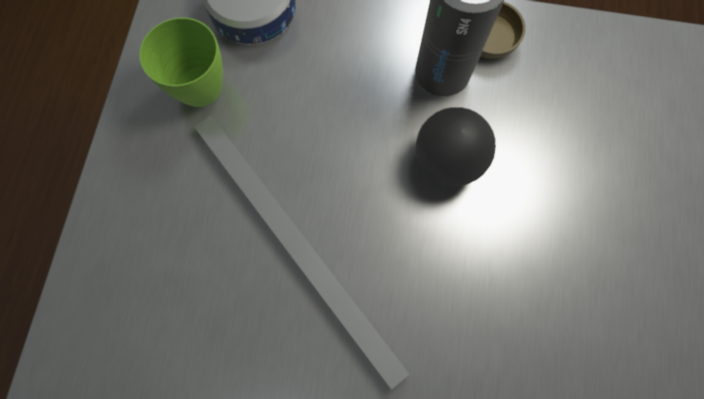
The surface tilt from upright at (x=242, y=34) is 0°.
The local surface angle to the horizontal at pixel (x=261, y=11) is 0°.
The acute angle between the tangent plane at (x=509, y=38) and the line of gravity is 89°.
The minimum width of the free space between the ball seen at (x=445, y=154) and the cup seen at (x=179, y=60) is 0.18 m.
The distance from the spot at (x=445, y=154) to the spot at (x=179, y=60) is 0.26 m.
